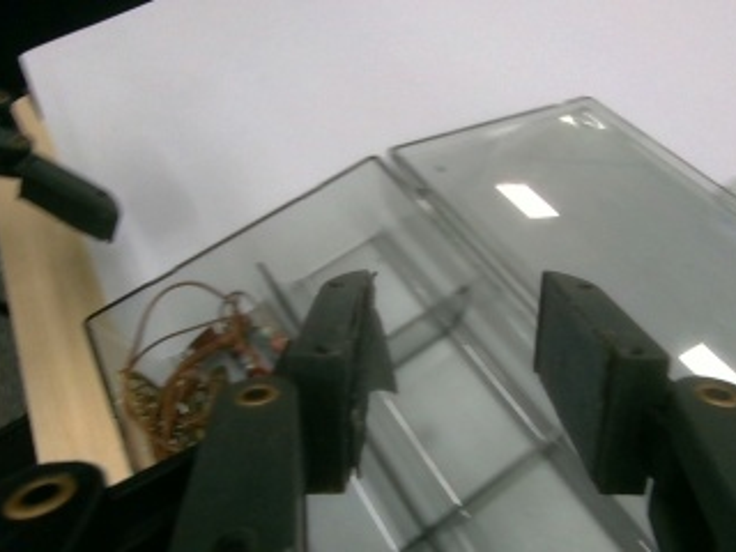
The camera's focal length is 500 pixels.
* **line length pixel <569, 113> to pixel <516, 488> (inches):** 7.3
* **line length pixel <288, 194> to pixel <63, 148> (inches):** 6.0
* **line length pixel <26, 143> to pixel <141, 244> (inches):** 2.5
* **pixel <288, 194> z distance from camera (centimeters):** 25.7
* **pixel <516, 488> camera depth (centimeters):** 16.5
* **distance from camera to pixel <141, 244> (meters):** 0.257
